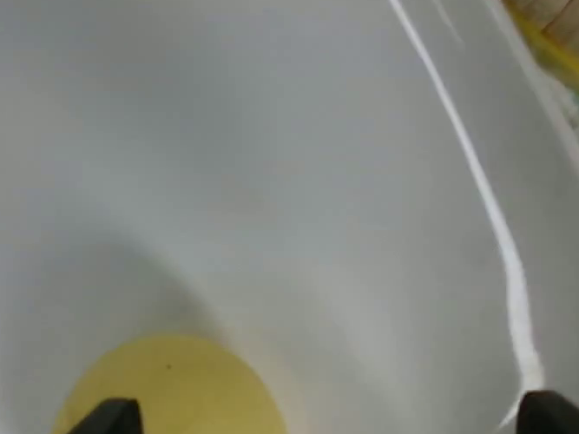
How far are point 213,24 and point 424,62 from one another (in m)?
0.05

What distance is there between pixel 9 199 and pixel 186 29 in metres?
0.06

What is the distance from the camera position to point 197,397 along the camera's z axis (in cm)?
15.4

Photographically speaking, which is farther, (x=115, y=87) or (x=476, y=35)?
(x=115, y=87)

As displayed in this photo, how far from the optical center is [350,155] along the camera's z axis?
0.612 feet

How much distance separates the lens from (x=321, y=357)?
18.7 cm

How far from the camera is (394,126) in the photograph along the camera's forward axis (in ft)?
0.60

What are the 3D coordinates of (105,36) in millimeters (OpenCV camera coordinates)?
(-45, -44, 194)

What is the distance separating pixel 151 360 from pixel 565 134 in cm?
9.8

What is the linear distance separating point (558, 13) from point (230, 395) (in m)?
0.10

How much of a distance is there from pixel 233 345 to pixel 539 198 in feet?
0.26

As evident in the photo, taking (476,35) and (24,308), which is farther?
(24,308)

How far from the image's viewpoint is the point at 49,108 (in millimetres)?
196

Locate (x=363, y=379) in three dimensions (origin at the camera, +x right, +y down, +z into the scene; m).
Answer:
(0.018, 0.039, 0.185)

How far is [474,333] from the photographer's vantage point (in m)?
0.18

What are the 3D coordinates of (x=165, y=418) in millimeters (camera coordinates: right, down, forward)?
(-24, 40, 153)

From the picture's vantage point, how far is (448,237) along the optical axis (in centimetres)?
18.2

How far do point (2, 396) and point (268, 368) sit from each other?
0.07m

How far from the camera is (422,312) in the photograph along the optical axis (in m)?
0.18

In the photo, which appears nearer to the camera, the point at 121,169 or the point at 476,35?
the point at 476,35

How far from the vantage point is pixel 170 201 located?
19.2 cm
